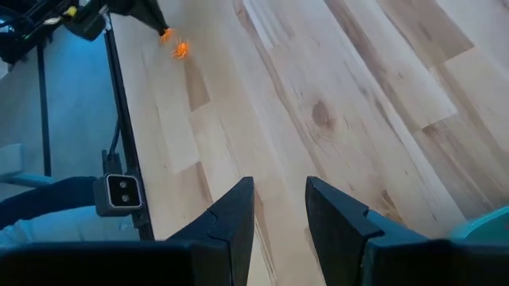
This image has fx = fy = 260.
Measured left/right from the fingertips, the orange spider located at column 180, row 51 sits 12.7 cm left.
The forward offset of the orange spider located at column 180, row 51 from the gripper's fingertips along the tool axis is 30.6 cm.
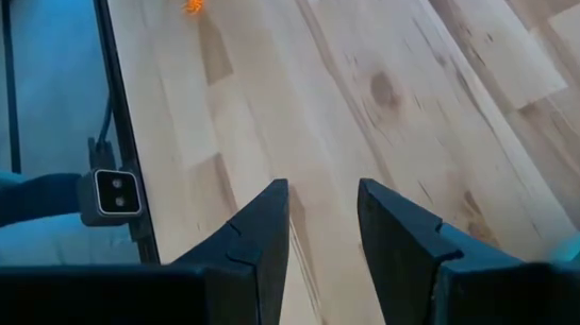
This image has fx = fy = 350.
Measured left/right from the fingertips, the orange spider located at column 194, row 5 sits 12.3 cm left.
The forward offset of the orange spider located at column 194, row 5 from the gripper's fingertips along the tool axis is 30.6 cm.
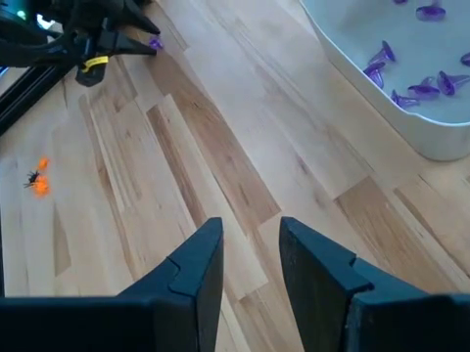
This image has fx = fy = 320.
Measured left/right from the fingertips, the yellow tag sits 17.1 cm left.
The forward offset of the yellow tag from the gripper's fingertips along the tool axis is 32.7 cm.
